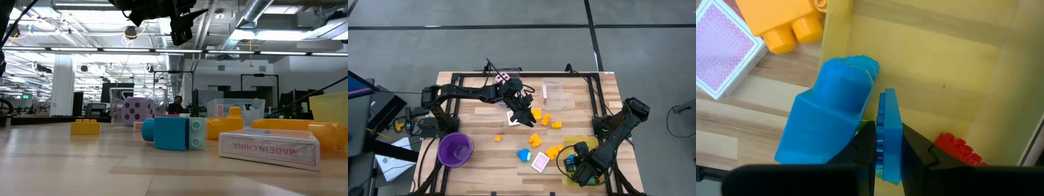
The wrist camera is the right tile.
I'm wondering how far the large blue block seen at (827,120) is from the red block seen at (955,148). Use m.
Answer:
Around 0.155 m.
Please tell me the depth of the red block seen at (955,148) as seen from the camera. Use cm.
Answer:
Around 18.5 cm.
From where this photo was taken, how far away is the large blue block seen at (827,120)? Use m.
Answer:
Around 0.084 m.
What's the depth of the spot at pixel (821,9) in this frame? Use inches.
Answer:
Around 6.6 in.
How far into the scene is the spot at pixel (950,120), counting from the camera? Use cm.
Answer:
Around 21.6 cm.
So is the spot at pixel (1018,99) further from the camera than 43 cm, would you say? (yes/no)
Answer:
No.
